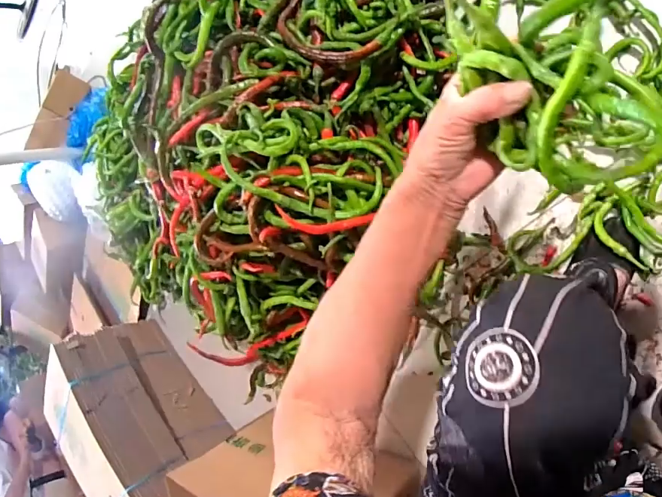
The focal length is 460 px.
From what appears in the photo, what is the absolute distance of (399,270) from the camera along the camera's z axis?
34.7 cm

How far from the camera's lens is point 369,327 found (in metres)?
0.346

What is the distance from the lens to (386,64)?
0.589 m

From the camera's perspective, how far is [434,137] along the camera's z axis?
0.324 m

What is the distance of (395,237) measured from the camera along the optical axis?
346 mm

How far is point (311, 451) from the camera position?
304 millimetres

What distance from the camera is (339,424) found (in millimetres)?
330

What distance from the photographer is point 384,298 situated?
1.139 ft
